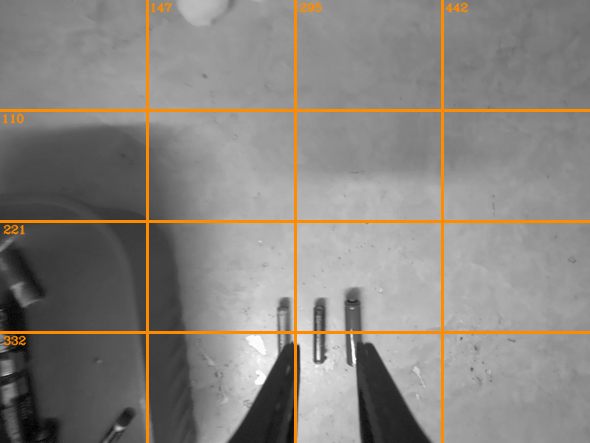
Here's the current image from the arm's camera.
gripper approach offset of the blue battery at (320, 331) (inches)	3.2
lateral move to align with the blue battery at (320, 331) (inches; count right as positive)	0.1
